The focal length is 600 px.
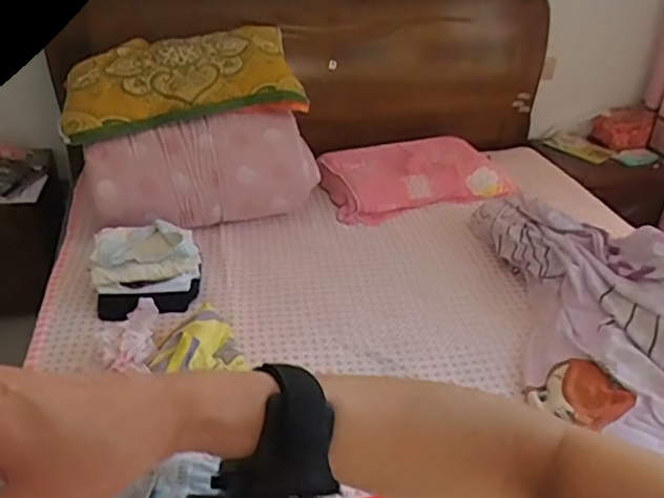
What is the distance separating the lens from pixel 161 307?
1.50m

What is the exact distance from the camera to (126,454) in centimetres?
24.4

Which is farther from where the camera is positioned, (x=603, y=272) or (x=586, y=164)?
(x=586, y=164)

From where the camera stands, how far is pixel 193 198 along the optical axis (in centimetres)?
178.2

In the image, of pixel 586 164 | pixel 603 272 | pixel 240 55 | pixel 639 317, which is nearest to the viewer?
pixel 639 317

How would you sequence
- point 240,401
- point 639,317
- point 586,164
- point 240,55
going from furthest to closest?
point 586,164
point 240,55
point 639,317
point 240,401

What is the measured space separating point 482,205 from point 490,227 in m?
0.11

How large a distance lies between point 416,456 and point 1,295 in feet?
6.77

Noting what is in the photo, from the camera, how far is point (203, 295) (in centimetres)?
156.7

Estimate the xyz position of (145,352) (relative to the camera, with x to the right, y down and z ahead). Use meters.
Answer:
(-0.396, 0.219, 1.274)

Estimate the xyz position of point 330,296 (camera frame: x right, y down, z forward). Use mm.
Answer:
(-4, 127, 1593)

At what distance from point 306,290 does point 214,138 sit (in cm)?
53.6

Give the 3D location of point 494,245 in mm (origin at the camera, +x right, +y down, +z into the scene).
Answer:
(473, -11, 1750)

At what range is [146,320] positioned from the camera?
4.818ft

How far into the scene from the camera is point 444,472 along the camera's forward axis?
31.6 centimetres

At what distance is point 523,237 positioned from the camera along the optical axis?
5.452 ft

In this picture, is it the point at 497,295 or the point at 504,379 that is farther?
the point at 497,295

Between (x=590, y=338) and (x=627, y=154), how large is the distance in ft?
4.56

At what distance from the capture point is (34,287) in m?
1.99

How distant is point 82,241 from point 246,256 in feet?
1.55

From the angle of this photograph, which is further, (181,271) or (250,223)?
(250,223)

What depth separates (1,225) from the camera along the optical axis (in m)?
1.96

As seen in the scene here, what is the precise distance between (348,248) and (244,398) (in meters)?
1.56
